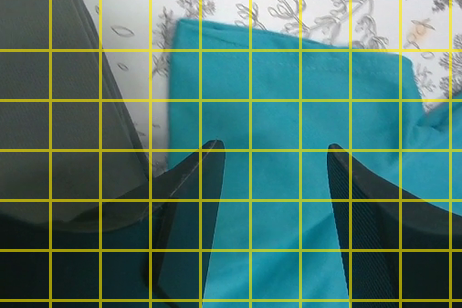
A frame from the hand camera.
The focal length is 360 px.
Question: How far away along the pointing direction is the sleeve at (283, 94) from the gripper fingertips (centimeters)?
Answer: About 5 cm, forward only.

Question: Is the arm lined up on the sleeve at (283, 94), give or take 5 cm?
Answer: yep

